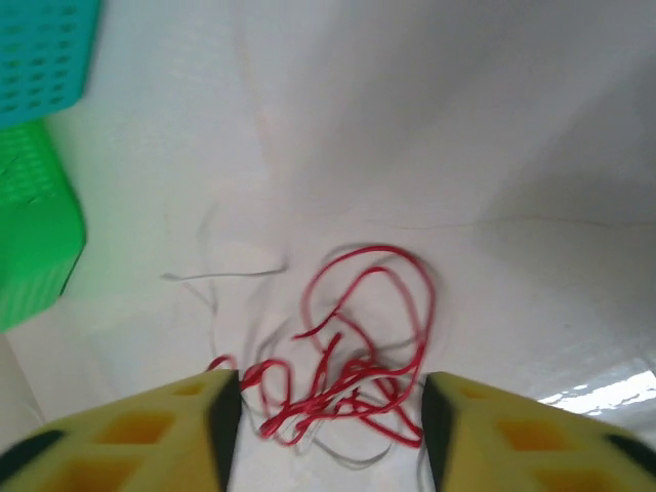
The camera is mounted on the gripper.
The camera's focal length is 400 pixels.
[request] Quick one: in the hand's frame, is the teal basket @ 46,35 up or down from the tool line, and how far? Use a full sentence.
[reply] In the gripper's frame, the vertical correction needed to align with the teal basket @ 46,35 is 7.7 cm up.
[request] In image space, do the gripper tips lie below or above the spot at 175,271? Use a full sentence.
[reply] The gripper tips appear below the spot at 175,271 in the picture.
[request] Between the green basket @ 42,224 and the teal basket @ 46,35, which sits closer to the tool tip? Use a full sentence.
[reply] Between the teal basket @ 46,35 and the green basket @ 42,224, the end-of-arm tool is nearest to the teal basket.
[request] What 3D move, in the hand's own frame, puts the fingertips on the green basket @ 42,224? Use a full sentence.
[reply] Using the gripper's own axes, the move from the fingertips to the green basket @ 42,224 is 21.7 cm left, 4.9 cm down and 20.5 cm forward.
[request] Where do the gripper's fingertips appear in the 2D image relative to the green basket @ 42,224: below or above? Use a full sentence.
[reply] In the 2D image, the gripper's fingertips are below the green basket @ 42,224.
